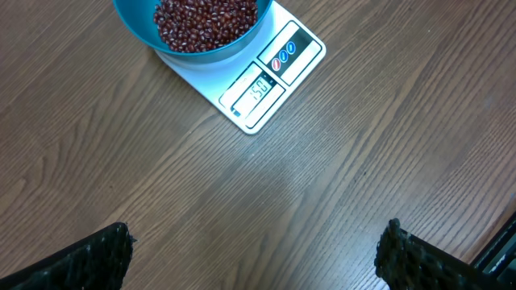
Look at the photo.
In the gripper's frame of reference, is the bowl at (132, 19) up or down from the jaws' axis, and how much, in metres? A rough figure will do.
Go 0.07 metres up.

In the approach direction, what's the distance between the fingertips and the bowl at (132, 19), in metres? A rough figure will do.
0.23 metres along the approach axis.

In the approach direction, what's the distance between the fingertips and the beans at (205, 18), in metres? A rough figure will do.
0.26 metres along the approach axis.

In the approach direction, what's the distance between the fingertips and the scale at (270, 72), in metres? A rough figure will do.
0.26 metres along the approach axis.

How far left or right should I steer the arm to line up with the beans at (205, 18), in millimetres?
That's 61 millimetres to the left.

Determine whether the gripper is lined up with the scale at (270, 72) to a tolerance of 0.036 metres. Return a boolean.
True

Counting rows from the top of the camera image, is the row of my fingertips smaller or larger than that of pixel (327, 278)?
The row number is smaller for the fingertips.

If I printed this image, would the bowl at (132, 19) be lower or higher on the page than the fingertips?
The bowl at (132, 19) is higher in the image.

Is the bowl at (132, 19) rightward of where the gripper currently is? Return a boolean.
False

